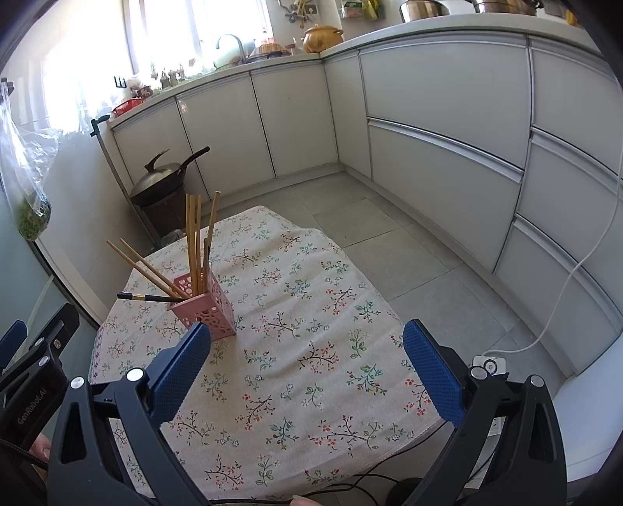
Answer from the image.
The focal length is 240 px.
The estimated depth of the spot at pixel column 299, row 212 from the camera is 46 inches.
Ranking the spot at pixel column 241, row 269 and the spot at pixel column 252, row 350 by depth, the farther comes out as the spot at pixel column 241, row 269.
Behind the spot at pixel column 434, row 380, at a greater camera distance, sits the spot at pixel column 220, row 326, by 11 inches.
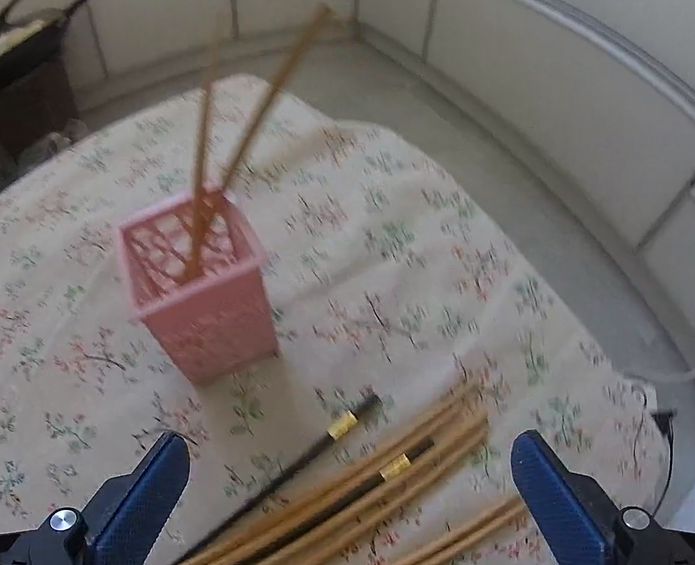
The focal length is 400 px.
The estimated depth of the spot at pixel column 163, row 380 from the camera is 10 inches.
Ranking the spot at pixel column 205, row 12 and the spot at pixel column 60, row 383 by depth, the farther comes out as the spot at pixel column 205, row 12.
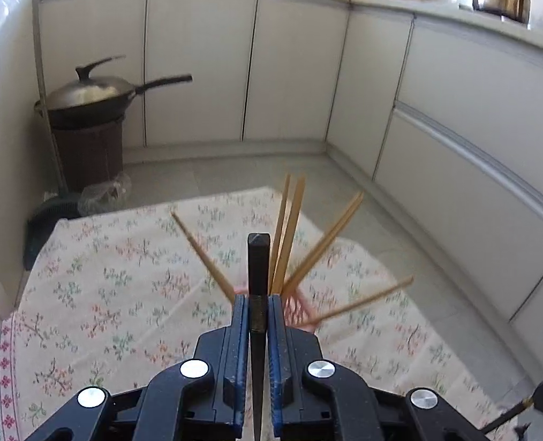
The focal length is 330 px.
The estimated depth of the spot at pixel column 196, row 128 from the camera is 50 inches.
Ranking the spot at pixel column 236, row 250 and the spot at pixel column 382, row 259 by depth, the farther comes out as the spot at pixel column 382, row 259.
